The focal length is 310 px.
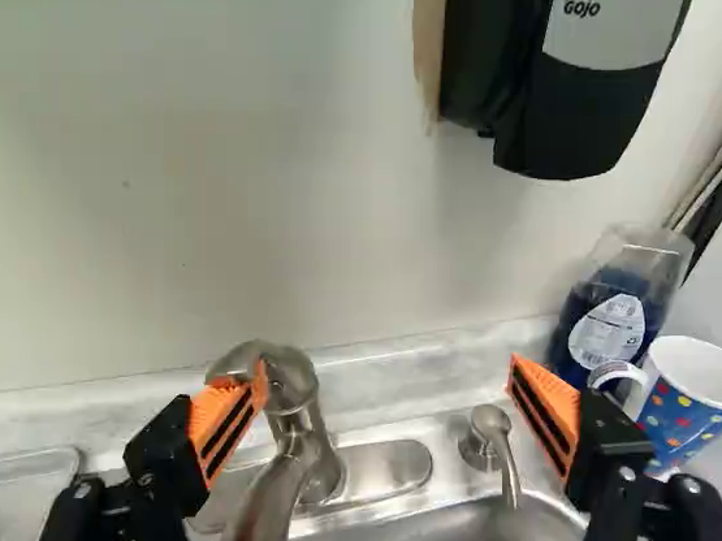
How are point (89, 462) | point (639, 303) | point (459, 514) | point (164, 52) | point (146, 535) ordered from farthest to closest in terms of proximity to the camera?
point (89, 462) → point (459, 514) → point (639, 303) → point (164, 52) → point (146, 535)

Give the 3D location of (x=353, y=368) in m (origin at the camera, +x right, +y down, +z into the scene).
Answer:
(-0.009, 0.118, 0.366)

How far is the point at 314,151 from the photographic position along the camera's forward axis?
0.258 metres

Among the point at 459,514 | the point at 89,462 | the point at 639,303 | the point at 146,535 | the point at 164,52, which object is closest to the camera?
the point at 146,535

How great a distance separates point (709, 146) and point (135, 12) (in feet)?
1.635

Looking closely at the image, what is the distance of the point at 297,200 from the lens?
278 millimetres

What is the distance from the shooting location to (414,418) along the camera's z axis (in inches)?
15.26

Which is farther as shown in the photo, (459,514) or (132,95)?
(459,514)

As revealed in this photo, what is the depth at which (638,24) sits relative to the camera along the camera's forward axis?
0.152 meters

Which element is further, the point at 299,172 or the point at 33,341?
the point at 33,341

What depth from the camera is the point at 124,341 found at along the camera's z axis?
33.0 centimetres

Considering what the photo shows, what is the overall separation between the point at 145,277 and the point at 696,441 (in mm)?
531

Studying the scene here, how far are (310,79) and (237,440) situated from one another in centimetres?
23.4

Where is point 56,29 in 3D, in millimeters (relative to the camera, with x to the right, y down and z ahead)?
(-185, -147, 203)

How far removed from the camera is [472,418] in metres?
0.323

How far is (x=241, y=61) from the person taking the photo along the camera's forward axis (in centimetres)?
22.4

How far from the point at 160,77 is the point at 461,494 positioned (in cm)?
44.7

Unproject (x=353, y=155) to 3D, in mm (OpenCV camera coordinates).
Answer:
(-6, -94, 263)

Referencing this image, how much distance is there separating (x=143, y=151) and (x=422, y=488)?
39.8 centimetres

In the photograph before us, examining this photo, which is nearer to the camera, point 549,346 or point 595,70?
point 595,70

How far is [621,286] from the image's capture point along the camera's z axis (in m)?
0.284

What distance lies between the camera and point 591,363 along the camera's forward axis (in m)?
0.328
